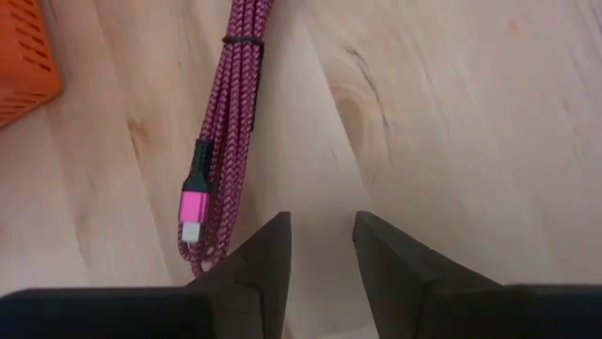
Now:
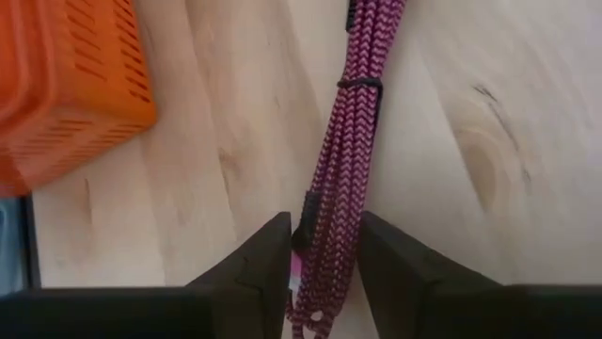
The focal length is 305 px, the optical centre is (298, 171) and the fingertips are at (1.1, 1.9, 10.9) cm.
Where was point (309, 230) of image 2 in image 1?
[205, 180]
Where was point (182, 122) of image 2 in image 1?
[89, 91]
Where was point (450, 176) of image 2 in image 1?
[327, 127]
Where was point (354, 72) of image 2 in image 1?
[239, 29]
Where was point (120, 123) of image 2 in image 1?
[16, 90]
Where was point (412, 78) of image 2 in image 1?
[297, 44]
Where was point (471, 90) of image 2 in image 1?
[344, 53]
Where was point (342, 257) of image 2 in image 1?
[232, 193]
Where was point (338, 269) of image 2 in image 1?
[229, 204]
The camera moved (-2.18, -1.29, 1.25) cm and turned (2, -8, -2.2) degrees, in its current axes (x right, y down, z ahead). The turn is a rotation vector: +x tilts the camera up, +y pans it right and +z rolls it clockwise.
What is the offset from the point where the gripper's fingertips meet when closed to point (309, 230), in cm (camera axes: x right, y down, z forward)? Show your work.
In image 1: (205, 180)
Lens distortion: small
With the camera's turn undone = (205, 180) rotated by (-2, 8, 2.2) degrees = (249, 188)
Shift in x = 249 - 309 = -60 px
Pixels from centre = 249 - 298 = -49 px
Depth = (focal length * move right - pixels from centre * move ahead) / shift = (305 * (-2.18) - (-49) * 1.25) / (-60) = (-664.9 - (-61.25)) / (-60) = -603.65 / (-60) = 10.1 cm
Right of the camera = (x - centre x) * depth / focal length = (309 - 298) * 10.1 / 305 = 0.4 cm
Down from the camera = (y - centre y) * depth / focal length = (230 - 171) * 10.1 / 305 = 2.0 cm
Offset = (right, down, depth) - fingertips = (0.4, 2.0, 10.1) - (1.1, 1.9, 10.9) = (-0.7, 0.1, -0.8) cm
Would closing now pinch that exact spot? yes
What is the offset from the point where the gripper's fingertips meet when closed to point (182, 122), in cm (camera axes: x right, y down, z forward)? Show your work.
In image 1: (89, 91)
Lens distortion: small
With the camera's turn undone = (89, 91) rotated by (-2, 8, 2.2) degrees = (151, 102)
Shift in x = 151 - 182 = -31 px
Pixels from centre = 151 - 298 = -147 px
Depth = (focal length * move right - pixels from centre * move ahead) / shift = (305 * (-2.18) - (-147) * 1.25) / (-31) = (-664.9 - (-183.75)) / (-31) = -481.15 / (-31) = 15.5 cm
Right of the camera = (x - centre x) * depth / focal length = (182 - 298) * 15.5 / 305 = -5.9 cm
Down from the camera = (y - centre y) * depth / focal length = (122 - 171) * 15.5 / 305 = -2.5 cm
Offset = (right, down, depth) - fingertips = (-5.9, -2.5, 15.5) - (1.1, 1.9, 10.9) = (-7.0, -4.4, 4.6) cm
Would closing now pinch that exact spot? no
